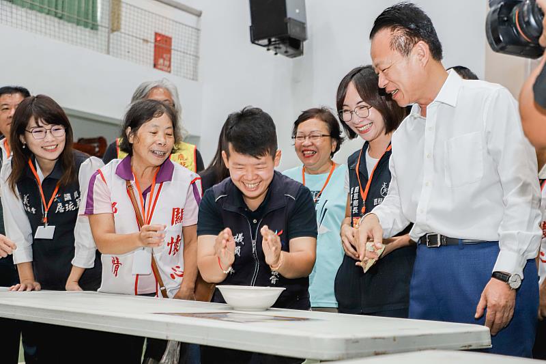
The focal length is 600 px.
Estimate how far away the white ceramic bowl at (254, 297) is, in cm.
158.4
